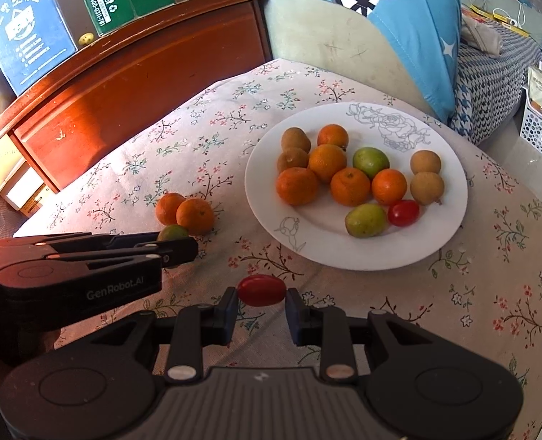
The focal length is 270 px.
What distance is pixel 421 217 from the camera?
0.616ft

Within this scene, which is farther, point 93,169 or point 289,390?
point 93,169

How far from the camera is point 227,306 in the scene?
106 mm

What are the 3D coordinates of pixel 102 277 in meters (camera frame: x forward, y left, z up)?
(0.100, 0.074, -0.025)

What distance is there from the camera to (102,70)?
11.05 inches

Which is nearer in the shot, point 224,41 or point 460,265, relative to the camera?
point 460,265

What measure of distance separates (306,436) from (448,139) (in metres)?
0.300

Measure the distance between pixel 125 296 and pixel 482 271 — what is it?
0.241 m

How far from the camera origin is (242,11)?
1.125ft

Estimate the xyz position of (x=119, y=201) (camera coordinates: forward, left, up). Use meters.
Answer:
(0.282, 0.179, 0.024)

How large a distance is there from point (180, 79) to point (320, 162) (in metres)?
0.300

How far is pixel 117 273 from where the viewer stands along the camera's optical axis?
107 millimetres

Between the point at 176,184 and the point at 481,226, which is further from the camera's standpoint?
the point at 176,184

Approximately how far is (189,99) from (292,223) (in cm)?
32.0

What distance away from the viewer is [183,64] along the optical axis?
35.5 centimetres

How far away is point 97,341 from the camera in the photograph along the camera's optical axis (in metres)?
0.062

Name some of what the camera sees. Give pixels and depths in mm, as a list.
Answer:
- tomato [262, 294]: 135 mm
- plate [420, 241]: 173 mm

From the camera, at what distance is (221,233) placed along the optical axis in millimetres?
227
